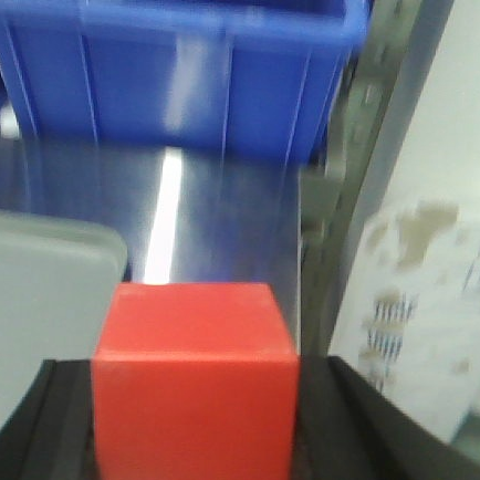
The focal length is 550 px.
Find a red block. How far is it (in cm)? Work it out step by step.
Location: (194, 431)
Opposite edges: (94, 404), (295, 404)
Apparent size = 295 - 94 = 201 px
Physical size ≈ 3.1 cm
Depth = focal length × physical size / apparent size = 550 × 3.1 / 201 = 8.5 cm
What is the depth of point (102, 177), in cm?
52.3
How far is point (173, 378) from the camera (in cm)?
8.3
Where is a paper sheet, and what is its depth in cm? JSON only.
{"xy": [438, 298], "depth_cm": 89.5}
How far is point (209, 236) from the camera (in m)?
0.470
